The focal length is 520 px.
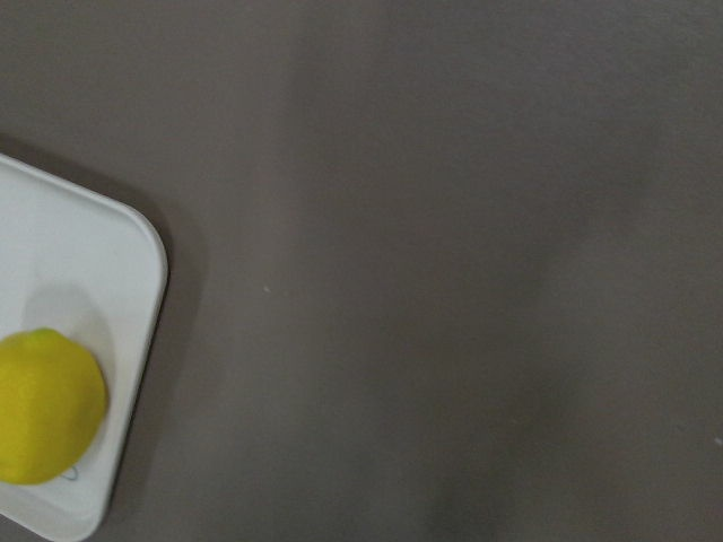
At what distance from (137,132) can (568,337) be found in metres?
0.24

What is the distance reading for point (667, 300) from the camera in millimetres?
228

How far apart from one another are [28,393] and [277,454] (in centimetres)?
12.7

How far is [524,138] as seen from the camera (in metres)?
0.23

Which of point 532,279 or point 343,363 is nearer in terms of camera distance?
point 532,279

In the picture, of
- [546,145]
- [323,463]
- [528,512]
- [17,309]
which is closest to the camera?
[546,145]

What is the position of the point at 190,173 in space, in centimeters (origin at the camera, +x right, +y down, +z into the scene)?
(-9.0, -5.0, 27.3)

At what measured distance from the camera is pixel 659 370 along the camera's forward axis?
233mm

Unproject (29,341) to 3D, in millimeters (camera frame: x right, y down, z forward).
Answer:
(-171, 37, 267)

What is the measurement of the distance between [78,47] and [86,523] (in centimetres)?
27.9

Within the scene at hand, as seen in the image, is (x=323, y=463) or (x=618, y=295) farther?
(x=323, y=463)

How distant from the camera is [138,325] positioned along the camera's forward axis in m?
0.29

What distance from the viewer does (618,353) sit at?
0.24 metres

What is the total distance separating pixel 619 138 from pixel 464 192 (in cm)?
6.8

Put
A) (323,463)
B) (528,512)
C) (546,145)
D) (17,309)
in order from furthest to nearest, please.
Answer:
(17,309) > (323,463) > (528,512) > (546,145)

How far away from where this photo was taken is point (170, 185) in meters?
0.28

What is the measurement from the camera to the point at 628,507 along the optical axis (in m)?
0.25

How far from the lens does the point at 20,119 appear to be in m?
0.29

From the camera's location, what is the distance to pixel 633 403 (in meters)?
0.24

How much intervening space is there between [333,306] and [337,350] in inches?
0.92

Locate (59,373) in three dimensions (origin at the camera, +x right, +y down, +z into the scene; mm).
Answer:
(-153, 52, 263)

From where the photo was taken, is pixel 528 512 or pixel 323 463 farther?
pixel 323 463

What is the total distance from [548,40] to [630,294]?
11.6 cm
